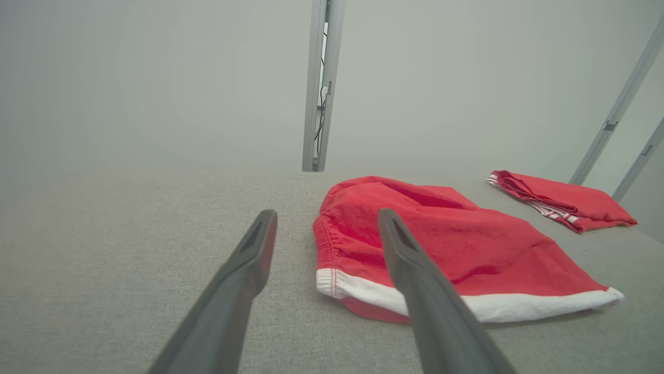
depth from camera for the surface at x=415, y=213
Roughly 25.2 cm.
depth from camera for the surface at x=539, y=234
Roughly 26.5 cm.
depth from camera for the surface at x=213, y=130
Roughly 67.4 cm.
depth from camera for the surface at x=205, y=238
Roughly 28.0 cm.
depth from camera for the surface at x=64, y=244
Roughly 25.3 cm.
